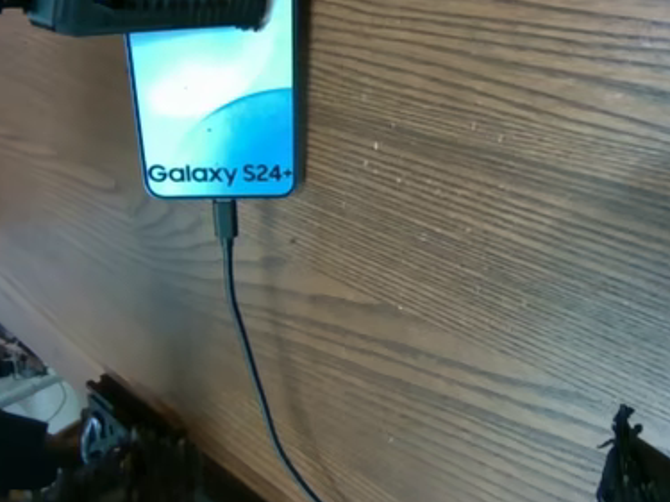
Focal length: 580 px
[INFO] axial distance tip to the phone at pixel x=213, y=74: 22 centimeters.
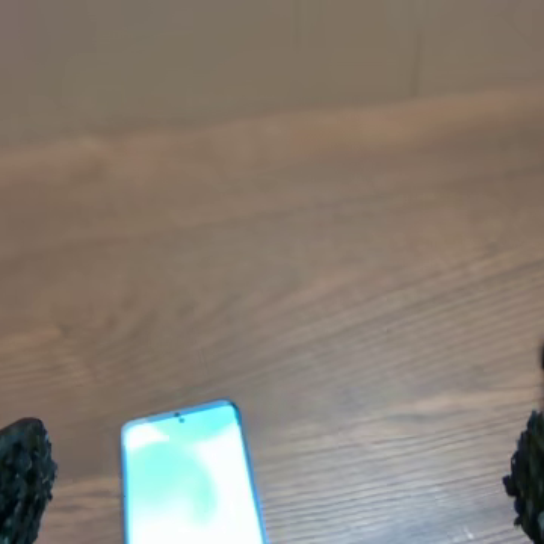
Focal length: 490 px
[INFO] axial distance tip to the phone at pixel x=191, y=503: 13 centimeters.
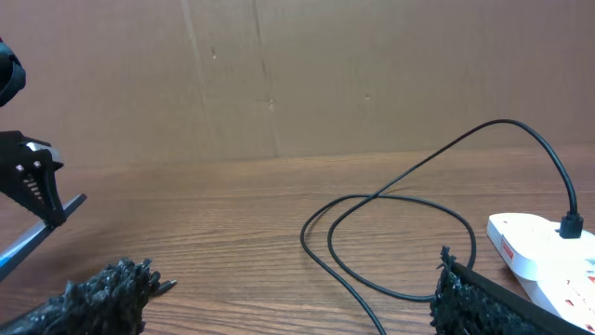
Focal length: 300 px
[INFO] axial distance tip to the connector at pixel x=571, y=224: 14 centimeters.
